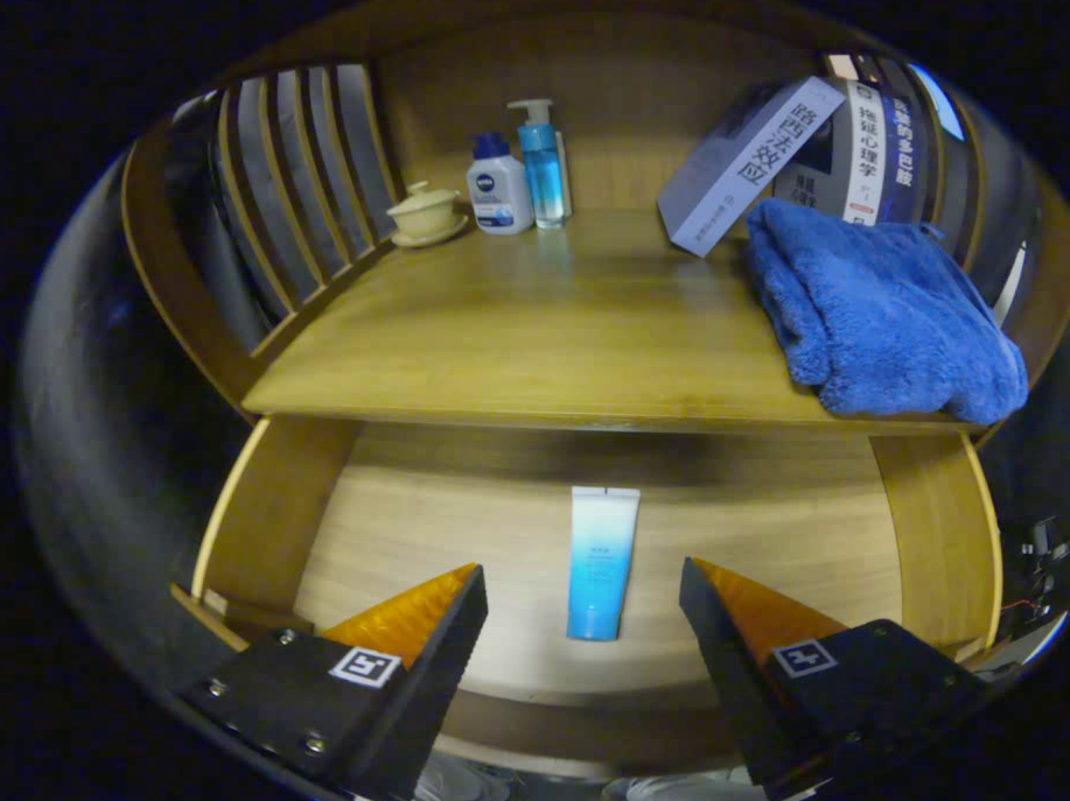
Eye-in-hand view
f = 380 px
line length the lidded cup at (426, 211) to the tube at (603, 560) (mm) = 391
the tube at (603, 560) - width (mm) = 40
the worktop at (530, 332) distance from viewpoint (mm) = 224
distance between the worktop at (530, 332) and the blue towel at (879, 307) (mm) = 199
